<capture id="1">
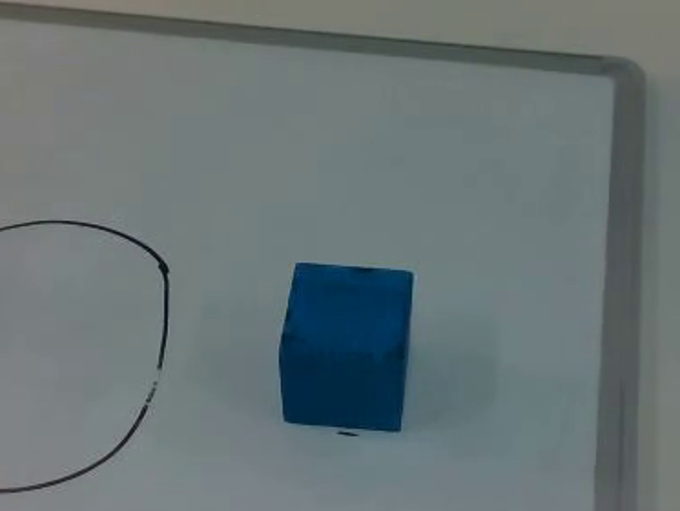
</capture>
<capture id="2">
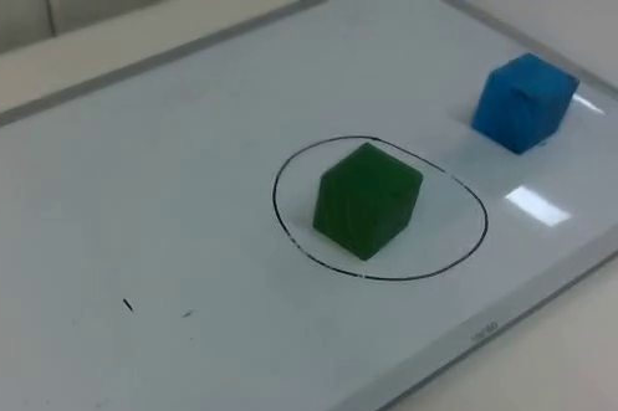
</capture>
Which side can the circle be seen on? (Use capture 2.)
right
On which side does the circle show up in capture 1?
left
